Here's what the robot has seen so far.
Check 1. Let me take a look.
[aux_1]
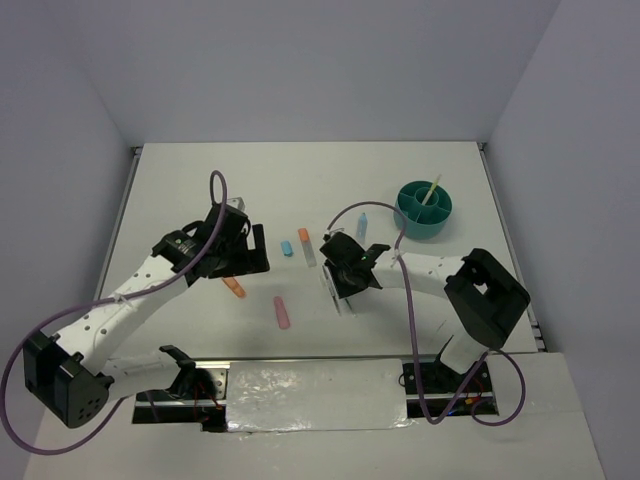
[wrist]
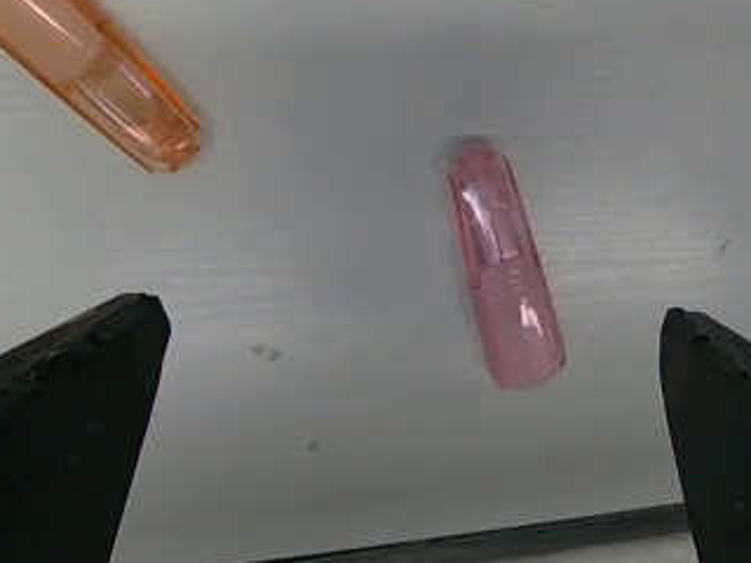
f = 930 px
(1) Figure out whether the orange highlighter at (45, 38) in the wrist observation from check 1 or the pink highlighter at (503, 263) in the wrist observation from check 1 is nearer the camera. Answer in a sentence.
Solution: Looking at the pink highlighter at (503, 263) in the wrist observation from check 1 and the orange highlighter at (45, 38) in the wrist observation from check 1, the camera sits closer to the orange highlighter.
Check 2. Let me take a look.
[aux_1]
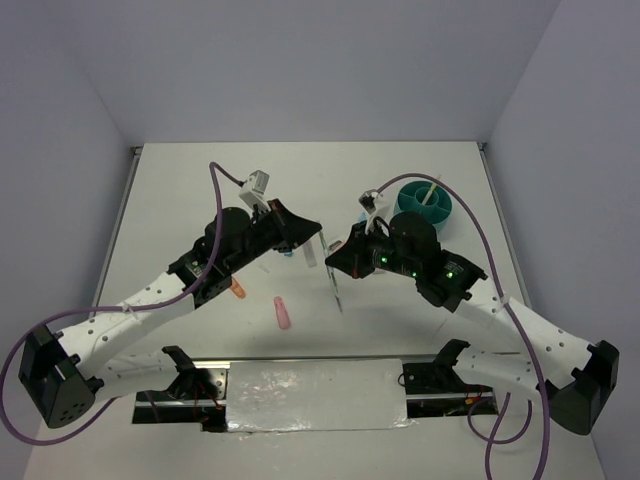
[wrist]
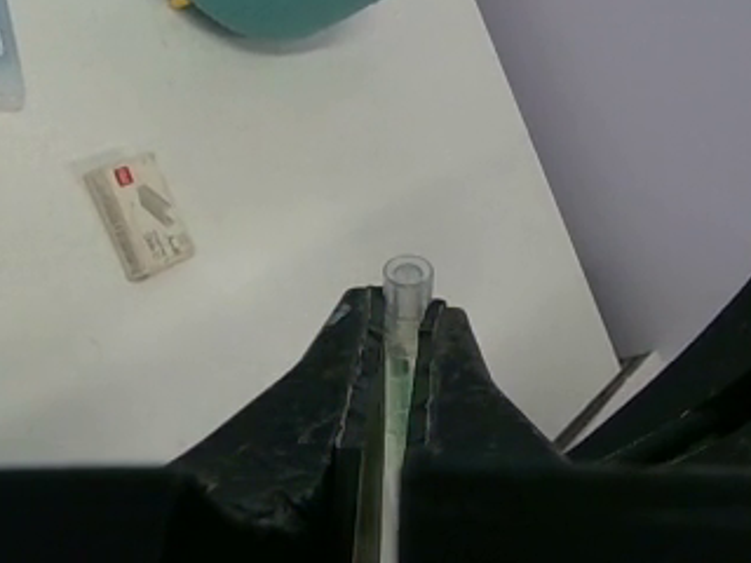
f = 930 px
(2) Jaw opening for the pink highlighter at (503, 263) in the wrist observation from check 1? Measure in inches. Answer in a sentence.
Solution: A gripper closing on the pink highlighter at (503, 263) in the wrist observation from check 1 needs an opening of about 1.0 inches.
